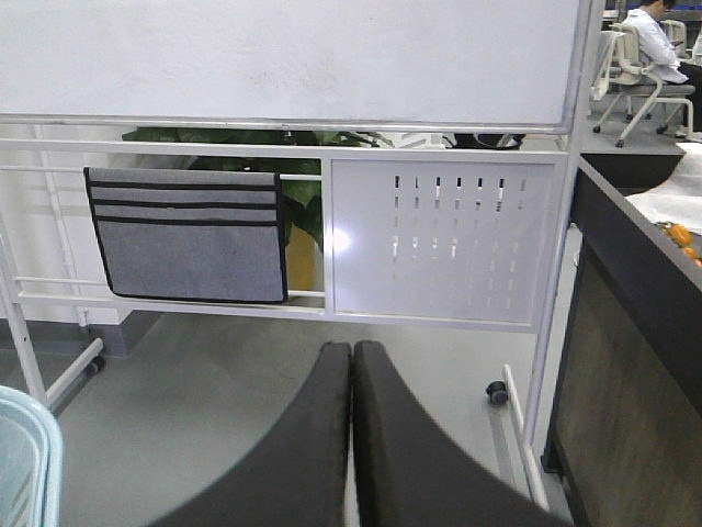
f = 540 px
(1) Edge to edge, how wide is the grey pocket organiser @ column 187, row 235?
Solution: About 397 millimeters.
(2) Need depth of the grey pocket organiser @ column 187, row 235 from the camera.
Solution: Approximately 1116 millimeters.
